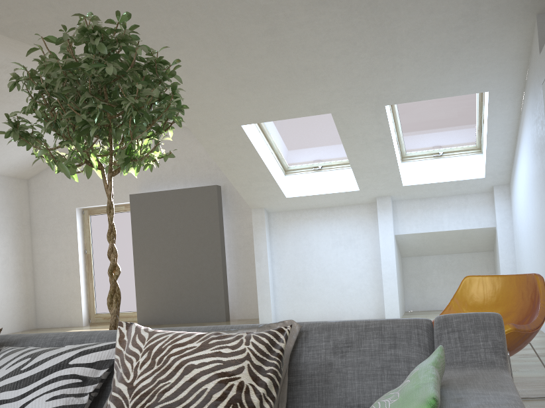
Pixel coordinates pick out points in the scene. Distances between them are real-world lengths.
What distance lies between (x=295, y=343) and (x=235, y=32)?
13.6 feet

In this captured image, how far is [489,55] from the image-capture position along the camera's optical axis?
5553mm

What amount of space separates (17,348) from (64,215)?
9304 millimetres

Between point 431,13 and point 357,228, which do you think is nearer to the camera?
point 431,13

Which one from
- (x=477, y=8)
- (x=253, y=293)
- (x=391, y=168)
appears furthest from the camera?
(x=253, y=293)

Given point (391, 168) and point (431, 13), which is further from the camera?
point (391, 168)

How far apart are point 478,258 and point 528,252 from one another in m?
2.30

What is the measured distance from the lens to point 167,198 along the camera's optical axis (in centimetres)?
995

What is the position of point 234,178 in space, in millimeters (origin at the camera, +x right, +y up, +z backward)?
(-512, 332, -7942)

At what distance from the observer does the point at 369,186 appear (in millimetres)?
7944

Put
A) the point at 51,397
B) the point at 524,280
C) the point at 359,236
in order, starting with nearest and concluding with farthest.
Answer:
the point at 51,397
the point at 524,280
the point at 359,236

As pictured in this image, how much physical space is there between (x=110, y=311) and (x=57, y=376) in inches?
29.6

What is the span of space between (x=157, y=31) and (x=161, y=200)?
4.79m

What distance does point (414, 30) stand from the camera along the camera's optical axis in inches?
209

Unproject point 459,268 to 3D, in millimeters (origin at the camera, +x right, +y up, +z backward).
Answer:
(2839, -971, -8767)

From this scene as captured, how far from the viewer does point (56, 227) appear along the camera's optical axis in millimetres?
10915

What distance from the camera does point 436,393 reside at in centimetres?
114

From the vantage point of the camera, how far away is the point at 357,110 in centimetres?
643

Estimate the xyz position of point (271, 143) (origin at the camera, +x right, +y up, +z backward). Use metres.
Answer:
(-0.01, 0.78, -7.78)

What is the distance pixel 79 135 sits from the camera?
2.41 m

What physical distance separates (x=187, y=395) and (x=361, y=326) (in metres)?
0.61

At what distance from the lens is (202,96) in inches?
250

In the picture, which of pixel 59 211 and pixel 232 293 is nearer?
pixel 232 293
